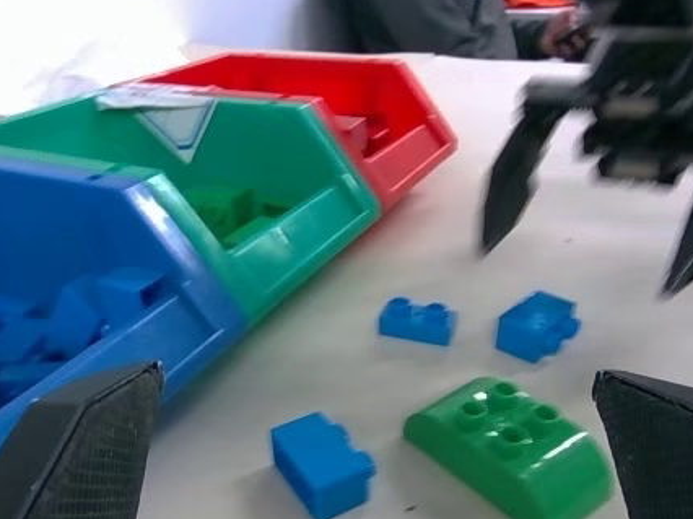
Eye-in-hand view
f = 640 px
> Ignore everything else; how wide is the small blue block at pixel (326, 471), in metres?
Roughly 0.022 m.
